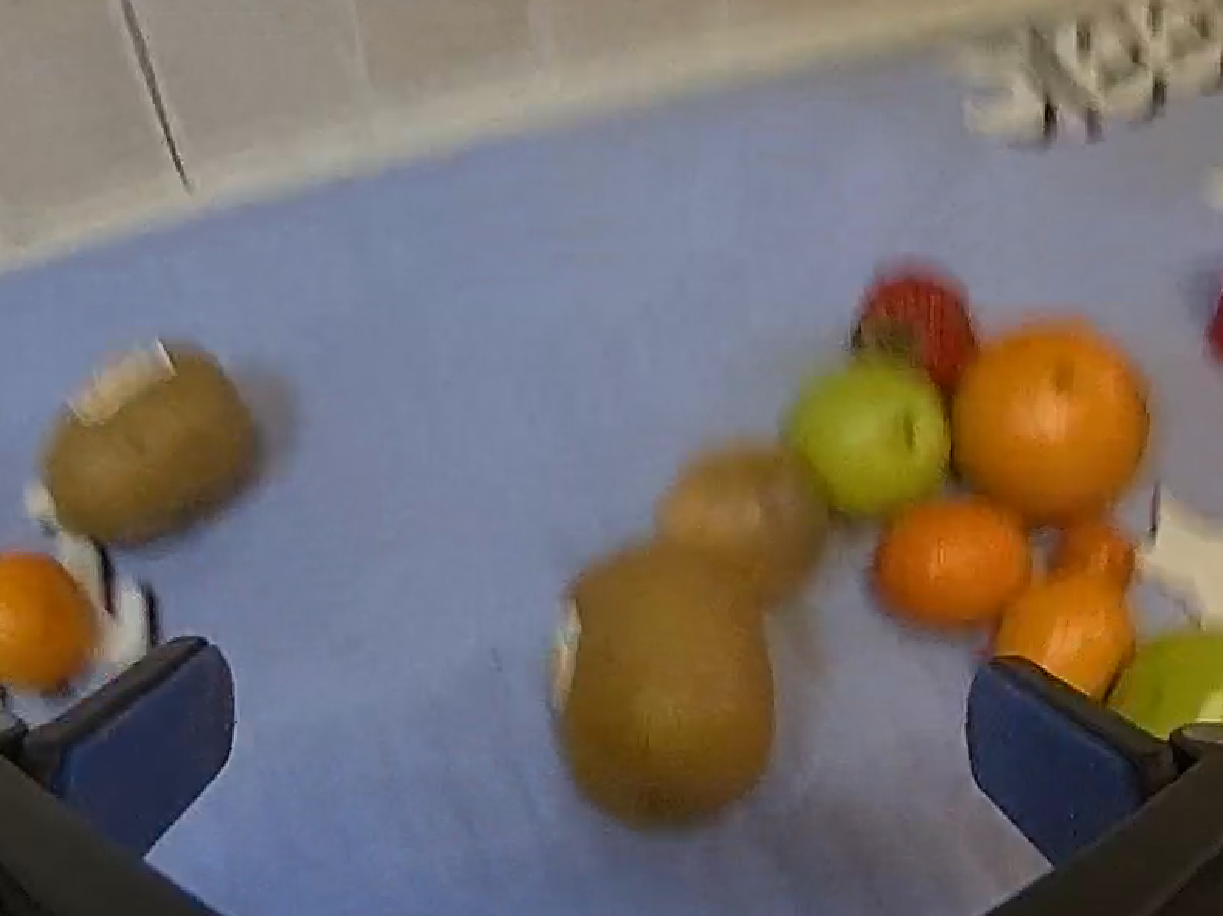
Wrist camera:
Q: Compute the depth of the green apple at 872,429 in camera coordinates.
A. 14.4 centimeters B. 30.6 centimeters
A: B
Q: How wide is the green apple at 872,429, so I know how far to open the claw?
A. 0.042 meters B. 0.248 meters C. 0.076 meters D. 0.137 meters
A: A
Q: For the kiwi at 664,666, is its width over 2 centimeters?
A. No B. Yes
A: B
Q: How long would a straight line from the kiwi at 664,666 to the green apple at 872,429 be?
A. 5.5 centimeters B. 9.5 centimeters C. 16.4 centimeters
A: B
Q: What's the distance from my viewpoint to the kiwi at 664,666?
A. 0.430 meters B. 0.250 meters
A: B
